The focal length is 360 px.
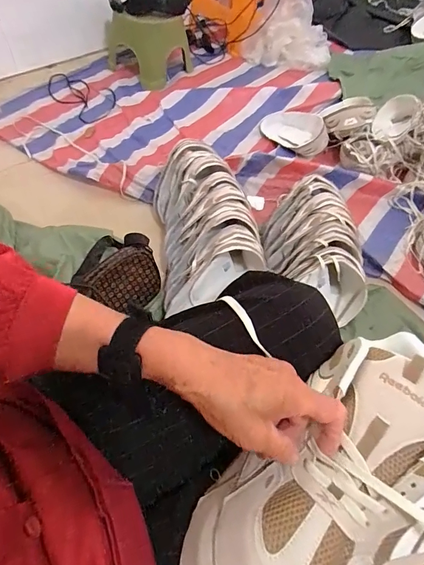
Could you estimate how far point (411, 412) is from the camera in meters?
0.307

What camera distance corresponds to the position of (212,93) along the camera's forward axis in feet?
4.380

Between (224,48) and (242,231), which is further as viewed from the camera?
(224,48)

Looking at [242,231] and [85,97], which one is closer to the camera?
[242,231]

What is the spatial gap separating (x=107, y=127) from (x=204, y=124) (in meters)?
0.351

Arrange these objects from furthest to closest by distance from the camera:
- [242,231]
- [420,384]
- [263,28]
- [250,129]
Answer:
[263,28], [250,129], [242,231], [420,384]

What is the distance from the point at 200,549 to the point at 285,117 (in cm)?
128.0

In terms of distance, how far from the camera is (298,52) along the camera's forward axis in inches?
59.11

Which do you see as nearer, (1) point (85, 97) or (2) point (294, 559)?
(2) point (294, 559)

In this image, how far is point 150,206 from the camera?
3.409 feet

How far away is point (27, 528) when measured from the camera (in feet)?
0.811

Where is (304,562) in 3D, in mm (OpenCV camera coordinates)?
(63, 188, 274)

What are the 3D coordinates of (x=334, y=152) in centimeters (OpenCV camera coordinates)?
(42.4, -45.3, 120.9)

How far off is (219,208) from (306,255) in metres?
0.228

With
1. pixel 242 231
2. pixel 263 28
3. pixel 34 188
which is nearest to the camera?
pixel 242 231

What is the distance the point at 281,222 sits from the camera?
0.944 metres

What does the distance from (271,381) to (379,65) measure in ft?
5.433

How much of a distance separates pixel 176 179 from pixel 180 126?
0.429 metres

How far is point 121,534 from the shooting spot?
0.289 metres

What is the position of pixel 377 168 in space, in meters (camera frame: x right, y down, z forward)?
(0.531, -0.372, 1.130)

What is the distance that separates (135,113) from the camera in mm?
1290

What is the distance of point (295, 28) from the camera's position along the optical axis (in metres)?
1.432

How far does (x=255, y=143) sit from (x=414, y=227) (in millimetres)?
586
